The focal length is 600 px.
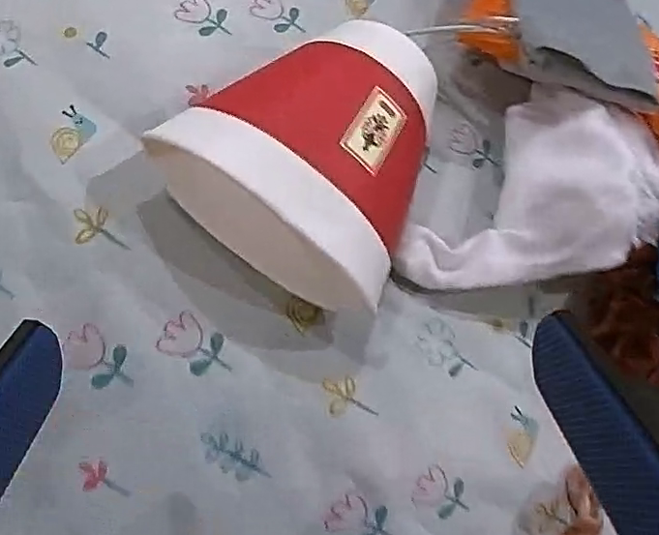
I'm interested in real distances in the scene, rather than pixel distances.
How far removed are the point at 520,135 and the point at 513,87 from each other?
0.133 ft

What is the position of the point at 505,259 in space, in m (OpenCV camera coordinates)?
(0.064, -0.001, 0.211)

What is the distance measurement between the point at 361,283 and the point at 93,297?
0.08 meters

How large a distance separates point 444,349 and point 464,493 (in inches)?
2.11

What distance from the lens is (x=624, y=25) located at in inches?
9.16

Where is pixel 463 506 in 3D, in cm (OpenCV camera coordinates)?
(4.7, 8.7, 19.7)

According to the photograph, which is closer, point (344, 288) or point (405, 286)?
point (344, 288)

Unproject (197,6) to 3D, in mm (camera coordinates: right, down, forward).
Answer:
(-52, -102, 215)

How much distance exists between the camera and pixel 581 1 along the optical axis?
230 mm

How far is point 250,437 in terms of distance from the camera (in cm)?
18.2

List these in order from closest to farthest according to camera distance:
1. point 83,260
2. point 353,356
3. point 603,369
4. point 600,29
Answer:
point 603,369, point 83,260, point 353,356, point 600,29

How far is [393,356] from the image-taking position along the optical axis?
204mm

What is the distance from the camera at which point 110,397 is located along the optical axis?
171 mm

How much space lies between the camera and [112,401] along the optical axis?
171mm

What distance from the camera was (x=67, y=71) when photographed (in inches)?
7.54

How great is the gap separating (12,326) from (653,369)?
0.23m

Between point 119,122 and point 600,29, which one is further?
point 600,29

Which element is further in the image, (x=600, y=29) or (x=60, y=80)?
(x=600, y=29)

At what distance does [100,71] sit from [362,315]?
12.8cm

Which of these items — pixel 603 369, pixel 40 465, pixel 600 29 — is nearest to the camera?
pixel 603 369

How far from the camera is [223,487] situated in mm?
175

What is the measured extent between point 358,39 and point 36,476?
177 millimetres

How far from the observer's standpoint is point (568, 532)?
201mm
